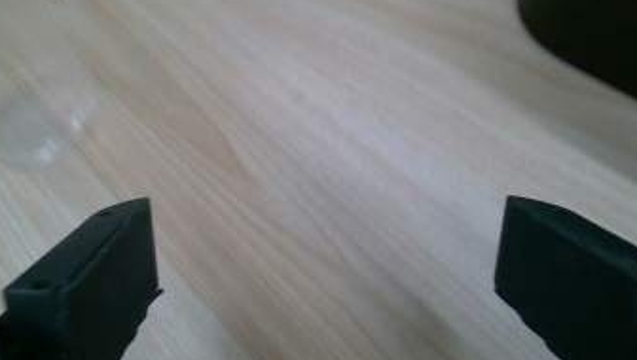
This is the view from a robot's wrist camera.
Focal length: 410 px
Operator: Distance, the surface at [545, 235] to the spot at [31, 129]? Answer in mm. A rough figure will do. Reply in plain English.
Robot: It comes to 177 millimetres.
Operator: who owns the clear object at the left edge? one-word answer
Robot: Unknown
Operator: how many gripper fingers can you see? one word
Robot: Two
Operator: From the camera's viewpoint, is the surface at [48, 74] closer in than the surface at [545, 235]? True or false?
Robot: false
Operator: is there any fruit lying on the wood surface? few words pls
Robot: No, no fruit there.
